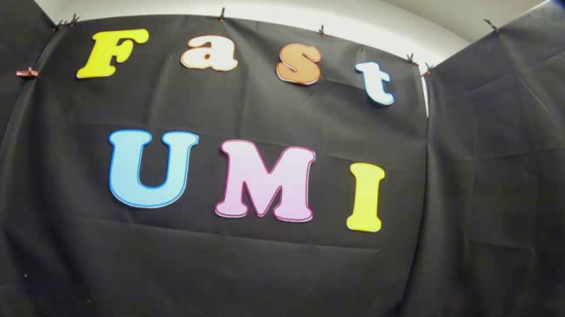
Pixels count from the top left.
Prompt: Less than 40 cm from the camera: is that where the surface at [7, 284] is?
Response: No.

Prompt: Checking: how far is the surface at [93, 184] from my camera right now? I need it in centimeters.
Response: The depth is 78.7 cm.

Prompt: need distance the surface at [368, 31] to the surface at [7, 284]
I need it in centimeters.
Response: Around 214.7 cm.

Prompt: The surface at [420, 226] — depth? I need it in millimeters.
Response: The camera is 1118 mm from the surface at [420, 226].

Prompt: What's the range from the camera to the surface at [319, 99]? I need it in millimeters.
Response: Roughly 1133 mm from the viewpoint.

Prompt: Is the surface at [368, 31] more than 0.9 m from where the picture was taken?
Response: Yes.

